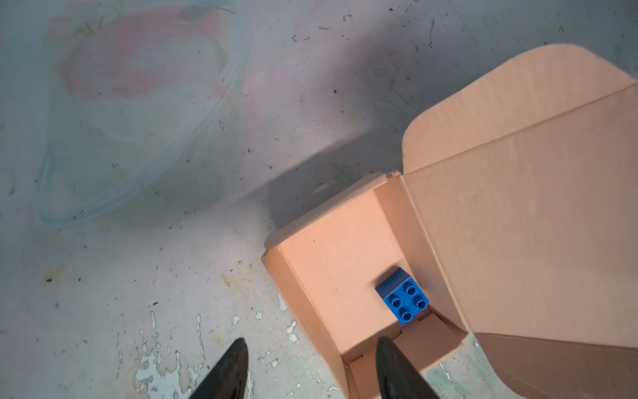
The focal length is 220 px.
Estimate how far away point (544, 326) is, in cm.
14.6
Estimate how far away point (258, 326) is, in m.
0.228
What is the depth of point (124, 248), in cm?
22.7
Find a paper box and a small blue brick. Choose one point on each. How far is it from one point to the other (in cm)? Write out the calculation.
Paper box: pixel (506, 215), depth ≈ 13.6 cm
Small blue brick: pixel (399, 291), depth ≈ 21.2 cm
Difference in the image plane ≈ 7.5 cm
Depth difference = 21.2 - 13.6 = 7.6 cm
Distance = sqrt(difference in the image plane^2 + depth difference^2) = sqrt(7.5^2 + 7.6^2) = 10.7 cm
